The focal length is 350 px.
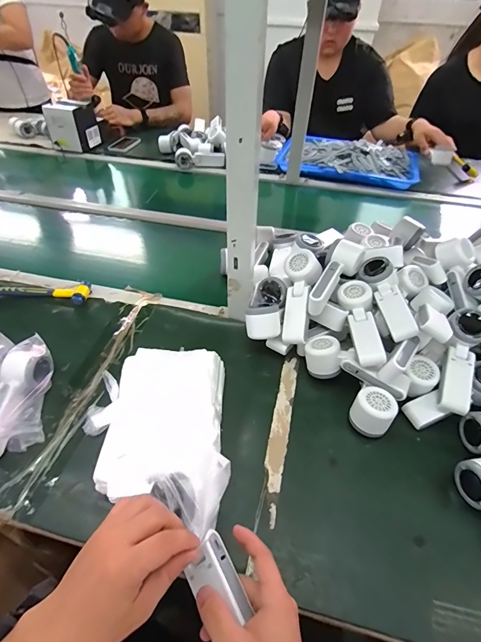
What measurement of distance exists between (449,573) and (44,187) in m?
1.866

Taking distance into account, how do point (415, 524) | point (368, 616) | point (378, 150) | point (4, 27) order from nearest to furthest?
point (368, 616) → point (415, 524) → point (378, 150) → point (4, 27)

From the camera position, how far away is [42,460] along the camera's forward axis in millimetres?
491

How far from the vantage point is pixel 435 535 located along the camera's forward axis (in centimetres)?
44.2

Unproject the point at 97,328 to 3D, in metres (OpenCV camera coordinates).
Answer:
(-0.277, 0.015, 0.680)

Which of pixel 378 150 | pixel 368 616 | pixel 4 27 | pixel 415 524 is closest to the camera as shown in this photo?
pixel 368 616

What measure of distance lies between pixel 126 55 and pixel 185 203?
749 millimetres

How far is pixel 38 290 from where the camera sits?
2.423 feet

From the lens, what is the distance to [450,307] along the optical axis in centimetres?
60.2

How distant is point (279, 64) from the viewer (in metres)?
1.493

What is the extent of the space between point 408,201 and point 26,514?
1.259 m

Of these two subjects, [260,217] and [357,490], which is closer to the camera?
[357,490]

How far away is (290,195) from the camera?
1199 millimetres

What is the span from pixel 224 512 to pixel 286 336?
0.281 m

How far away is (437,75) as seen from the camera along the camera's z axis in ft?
4.788

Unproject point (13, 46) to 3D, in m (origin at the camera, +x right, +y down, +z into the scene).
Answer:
(-0.963, -1.160, 1.492)

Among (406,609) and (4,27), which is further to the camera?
(4,27)

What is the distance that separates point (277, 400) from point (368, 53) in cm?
151.8

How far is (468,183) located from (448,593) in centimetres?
125.1

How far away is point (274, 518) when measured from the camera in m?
0.451

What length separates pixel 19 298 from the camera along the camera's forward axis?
73.8 cm

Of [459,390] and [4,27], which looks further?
[4,27]

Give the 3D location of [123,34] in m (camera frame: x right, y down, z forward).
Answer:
(-0.456, -1.119, 1.377)
